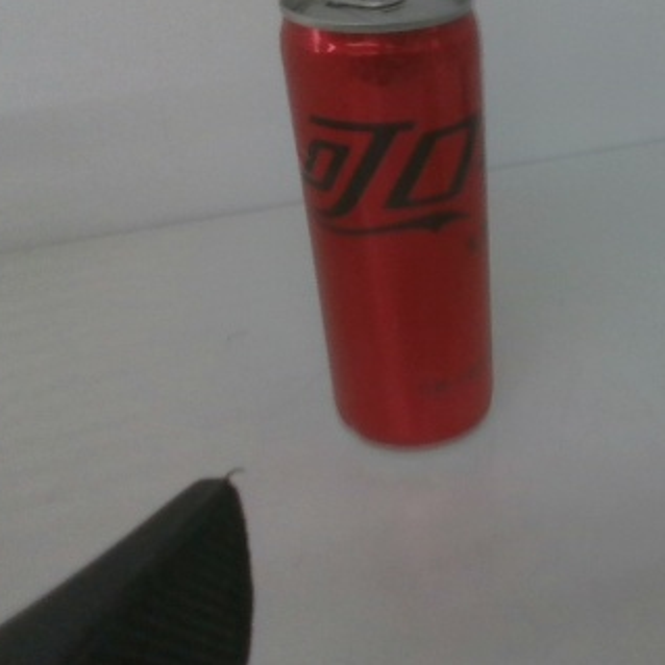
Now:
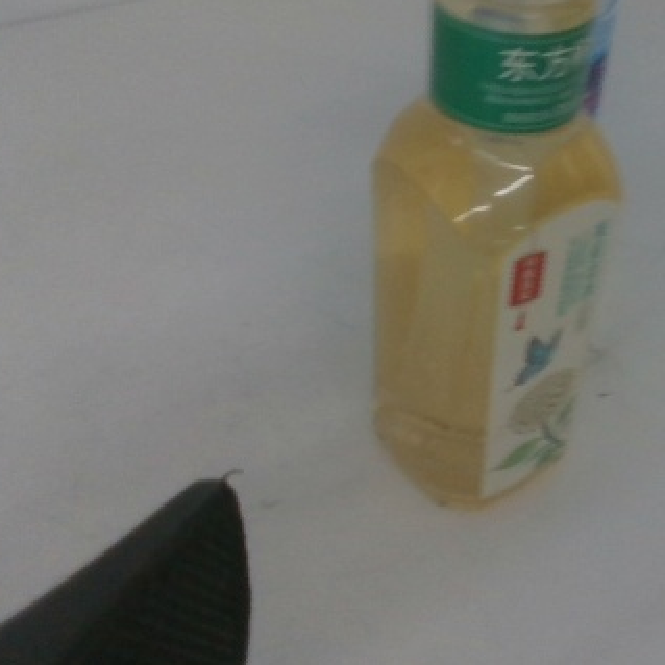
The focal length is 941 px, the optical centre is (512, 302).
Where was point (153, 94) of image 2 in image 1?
[582, 248]
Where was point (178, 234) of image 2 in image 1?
[618, 395]
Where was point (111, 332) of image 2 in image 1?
[550, 501]
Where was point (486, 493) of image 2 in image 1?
out of view
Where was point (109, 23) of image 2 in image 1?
[535, 181]
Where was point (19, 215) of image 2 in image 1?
hidden
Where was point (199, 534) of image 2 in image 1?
on the gripper
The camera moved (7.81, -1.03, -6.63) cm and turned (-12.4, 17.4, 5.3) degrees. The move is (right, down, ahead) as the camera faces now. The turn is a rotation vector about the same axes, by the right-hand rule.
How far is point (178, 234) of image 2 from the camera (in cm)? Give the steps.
In image 1: (618, 395)
Lens distortion: small
Without the rotation = (618, 395) rotated by (12.4, -17.4, -5.3) degrees = (327, 192)
Disparity in x = 327 − 178 = 149 px
Pixels from centre = 327 − 512 = -185 px
Depth = (focal length × move right − pixels from centre × move ahead) ÷ disparity = (941 × 7.81 − (-185) × (-6.63)) ÷ 149 = (7349.21 − 1226.55) ÷ 149 = 6122.66 ÷ 149 = 41.1 cm
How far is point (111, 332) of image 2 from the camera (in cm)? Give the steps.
In image 1: (550, 501)
Lens distortion: small
Without the rotation = (550, 501) rotated by (12.4, -17.4, -5.3) degrees = (269, 305)
Disparity in x = 269 − 111 = 158 px
Pixels from centre = 269 − 512 = -243 px
Depth = (focal length × move right − pixels from centre × move ahead) ÷ disparity = (941 × 7.81 − (-243) × (-6.63)) ÷ 158 = (7349.21 − 1611.09) ÷ 158 = 5738.12 ÷ 158 = 36.3 cm
